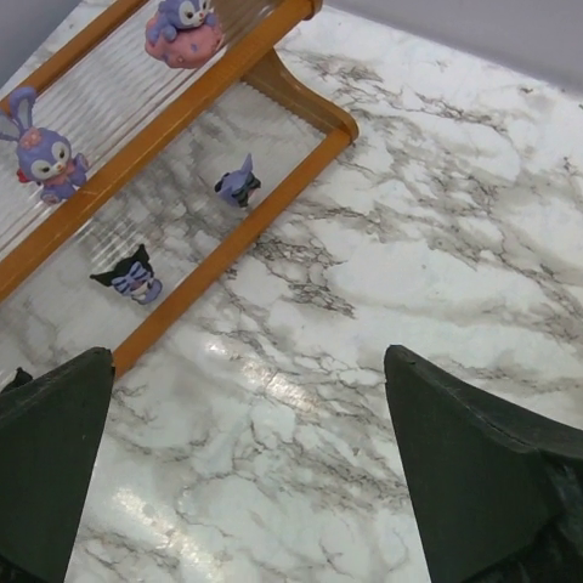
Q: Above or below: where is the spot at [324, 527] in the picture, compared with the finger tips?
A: Below.
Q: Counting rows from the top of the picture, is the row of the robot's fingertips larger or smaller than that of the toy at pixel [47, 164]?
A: Larger.
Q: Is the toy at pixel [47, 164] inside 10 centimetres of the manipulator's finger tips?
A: No.
